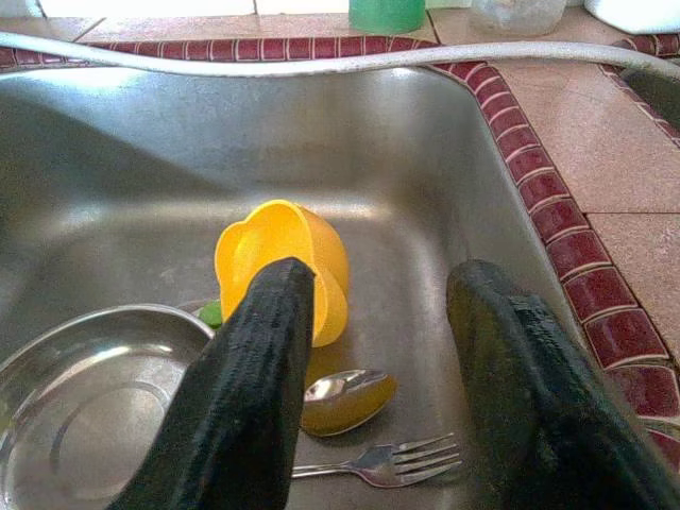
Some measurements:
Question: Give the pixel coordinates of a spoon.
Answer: 346,392

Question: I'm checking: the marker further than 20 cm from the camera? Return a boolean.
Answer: I can't tell, because I don't see any marker.

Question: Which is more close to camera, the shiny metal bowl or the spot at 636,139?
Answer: the spot at 636,139

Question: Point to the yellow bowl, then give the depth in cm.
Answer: 270,233, 32 cm

